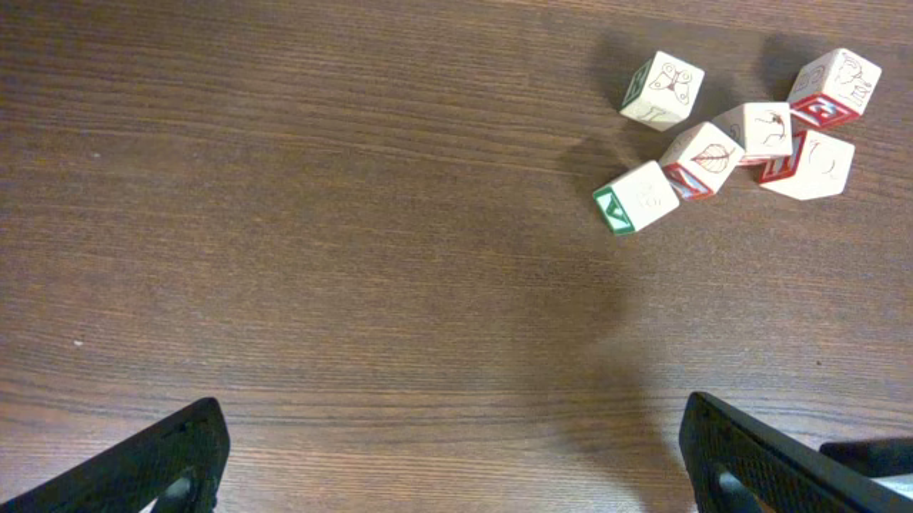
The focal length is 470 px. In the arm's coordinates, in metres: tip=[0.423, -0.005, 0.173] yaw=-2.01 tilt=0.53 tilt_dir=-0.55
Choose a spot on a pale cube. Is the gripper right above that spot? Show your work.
Pale cube: pixel (806, 175)
Where the gripper would land: (436, 334)
Gap right in the image ~ 0.213 m
Gap up in the image ~ 0.093 m
Image right, in the arm's axes = (cos(yaw), sin(yaw)) = (cos(-2.01), sin(-2.01)) = (-0.425, -0.905)
Image up, in the arm's axes = (-sin(yaw), cos(yaw)) = (0.905, -0.425)
Move = gap right * image right + gap up * image up = 0.213 * (-0.425, -0.905) + 0.093 * (0.905, -0.425) = (-0.006, -0.232) m
Target = tip + move = (0.423, -0.005) + (-0.006, -0.232) = (0.417, -0.237) m
Distance to move = sqrt((-0.006)**2 + (-0.232)**2) = 0.232 m
Lined up (within 0.02 m)? 0.232 >= 0.02, so no
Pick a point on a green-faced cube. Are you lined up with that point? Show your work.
Green-faced cube: pixel (635, 198)
Where the gripper would land: (436, 334)
Gap right in the image ~ 0.109 m
Gap up in the image ~ 0.078 m
Image right, in the arm's axes = (cos(yaw), sin(yaw)) = (cos(-2.01), sin(-2.01)) = (-0.425, -0.905)
Image up, in the arm's axes = (-sin(yaw), cos(yaw)) = (0.905, -0.425)
Move = gap right * image right + gap up * image up = 0.109 * (-0.425, -0.905) + 0.078 * (0.905, -0.425) = (0.024, -0.132) m
Target = tip + move = (0.423, -0.005) + (0.024, -0.132) = (0.447, -0.137) m
Distance to move = sqrt(0.024**2 + (-0.132)**2) = 0.134 m
Lined up (within 0.02 m)? 0.134 >= 0.02, so no
